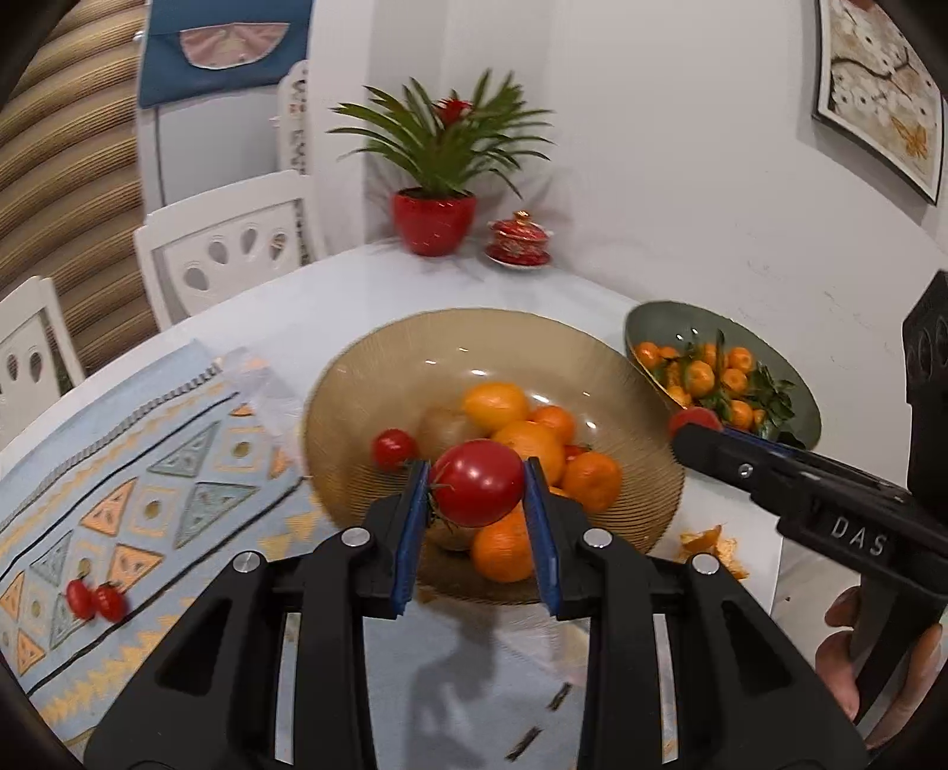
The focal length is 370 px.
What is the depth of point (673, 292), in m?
0.540
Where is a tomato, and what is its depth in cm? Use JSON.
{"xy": [477, 483], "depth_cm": 10.6}
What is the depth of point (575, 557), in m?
0.074
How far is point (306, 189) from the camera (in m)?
0.593
